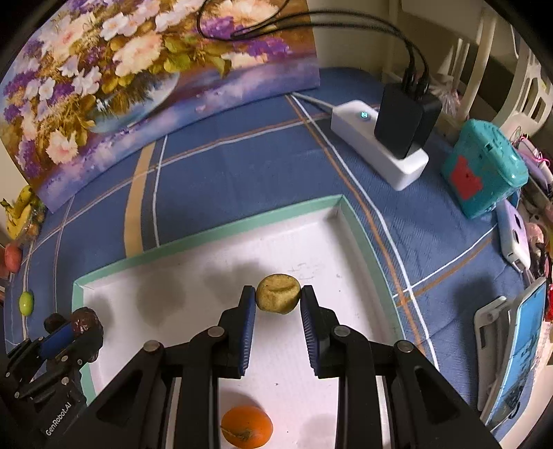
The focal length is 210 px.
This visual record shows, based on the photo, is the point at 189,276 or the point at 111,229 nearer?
the point at 189,276

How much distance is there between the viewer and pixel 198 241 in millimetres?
159

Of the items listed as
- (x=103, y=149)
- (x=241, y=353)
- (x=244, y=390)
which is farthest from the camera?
(x=103, y=149)

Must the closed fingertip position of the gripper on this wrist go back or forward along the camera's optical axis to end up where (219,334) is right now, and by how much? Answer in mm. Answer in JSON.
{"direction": "back", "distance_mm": 56}

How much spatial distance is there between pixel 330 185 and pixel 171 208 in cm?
16.0

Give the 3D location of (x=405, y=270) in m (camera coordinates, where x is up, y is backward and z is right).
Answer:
(-0.027, -0.148, 0.105)

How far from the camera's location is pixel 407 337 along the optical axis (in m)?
0.128

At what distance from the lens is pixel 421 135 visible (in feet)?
0.440

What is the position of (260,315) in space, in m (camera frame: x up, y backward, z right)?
(-0.058, -0.150, -0.011)

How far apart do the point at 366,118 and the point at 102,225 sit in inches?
13.52

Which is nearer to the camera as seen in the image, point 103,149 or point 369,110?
point 369,110

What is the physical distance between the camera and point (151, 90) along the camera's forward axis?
0.666ft

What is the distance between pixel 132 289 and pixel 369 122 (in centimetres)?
29.6

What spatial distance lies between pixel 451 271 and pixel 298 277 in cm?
14.2

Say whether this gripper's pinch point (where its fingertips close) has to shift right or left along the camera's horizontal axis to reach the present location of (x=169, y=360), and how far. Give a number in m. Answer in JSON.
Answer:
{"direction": "left", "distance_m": 0.041}

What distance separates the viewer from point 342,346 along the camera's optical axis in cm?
6.9

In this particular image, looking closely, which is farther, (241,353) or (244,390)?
(244,390)

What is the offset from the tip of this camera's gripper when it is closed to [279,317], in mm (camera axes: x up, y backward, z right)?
(-23, -19, 2)

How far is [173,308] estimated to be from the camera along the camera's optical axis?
6.28 inches

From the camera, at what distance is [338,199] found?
153 mm

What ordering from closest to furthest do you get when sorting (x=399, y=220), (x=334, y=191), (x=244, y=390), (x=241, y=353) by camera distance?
(x=241, y=353) < (x=244, y=390) < (x=399, y=220) < (x=334, y=191)

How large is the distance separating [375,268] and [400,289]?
40 millimetres

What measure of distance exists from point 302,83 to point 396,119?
19.1cm

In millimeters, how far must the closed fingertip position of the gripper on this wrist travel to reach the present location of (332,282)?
48

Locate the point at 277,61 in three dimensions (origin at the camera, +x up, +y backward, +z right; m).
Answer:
(0.247, -0.222, 0.002)

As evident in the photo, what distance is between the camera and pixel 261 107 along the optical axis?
0.850 feet

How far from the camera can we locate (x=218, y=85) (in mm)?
232
